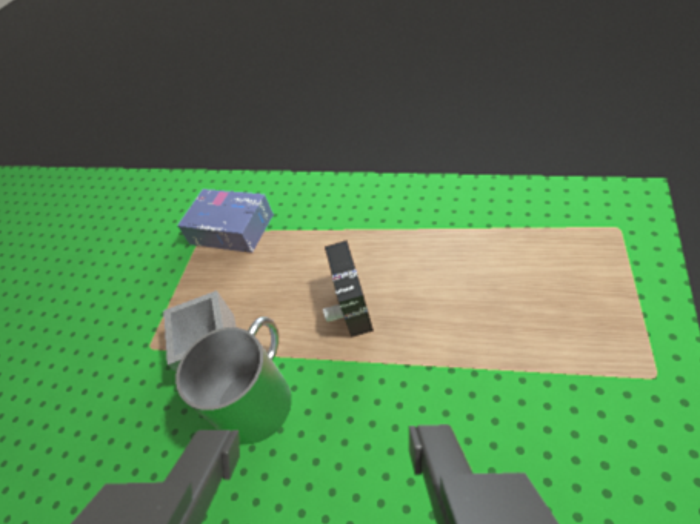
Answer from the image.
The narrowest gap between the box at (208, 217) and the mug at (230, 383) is 17.2 centimeters.
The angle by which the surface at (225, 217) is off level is 0°.
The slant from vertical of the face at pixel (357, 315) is 0°.
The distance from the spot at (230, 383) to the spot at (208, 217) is 25.9 centimeters.
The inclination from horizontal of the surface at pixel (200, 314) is 90°.
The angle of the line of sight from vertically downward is 41°.
